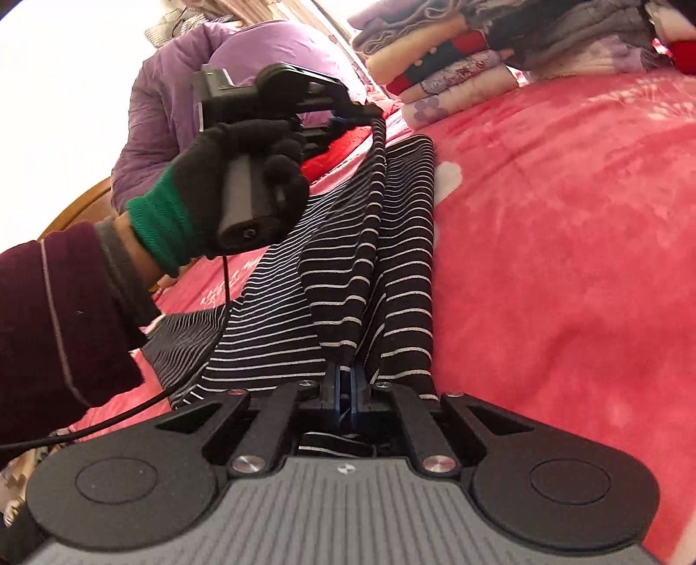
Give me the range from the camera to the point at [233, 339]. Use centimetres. 28.8 cm
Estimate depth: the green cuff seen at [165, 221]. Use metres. 0.175 m
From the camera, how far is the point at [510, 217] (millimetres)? 186 mm
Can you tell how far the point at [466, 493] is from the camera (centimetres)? 4.7 cm
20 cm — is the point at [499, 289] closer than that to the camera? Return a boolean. true
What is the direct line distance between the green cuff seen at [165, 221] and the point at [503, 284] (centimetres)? 19.9 cm
